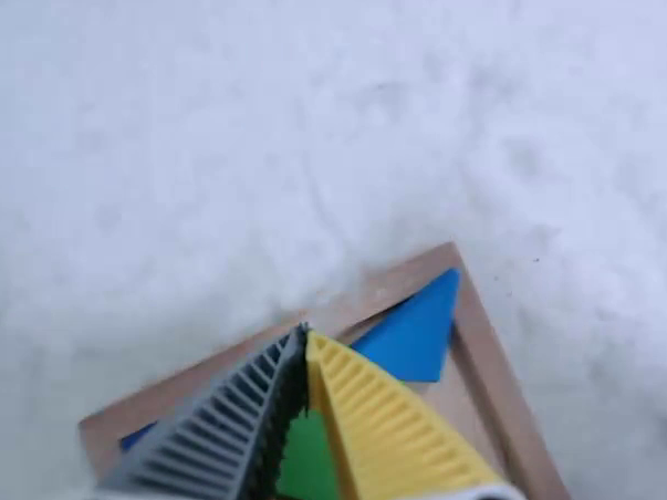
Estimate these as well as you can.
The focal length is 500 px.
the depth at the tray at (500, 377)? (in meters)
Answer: 0.156 m
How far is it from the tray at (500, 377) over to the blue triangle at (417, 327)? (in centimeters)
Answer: 3.4 cm
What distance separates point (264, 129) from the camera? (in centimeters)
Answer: 15.9 cm
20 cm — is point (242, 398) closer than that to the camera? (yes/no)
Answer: yes
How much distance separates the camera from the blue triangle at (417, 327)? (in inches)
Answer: 5.7 in
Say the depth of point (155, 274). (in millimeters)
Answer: 155 mm
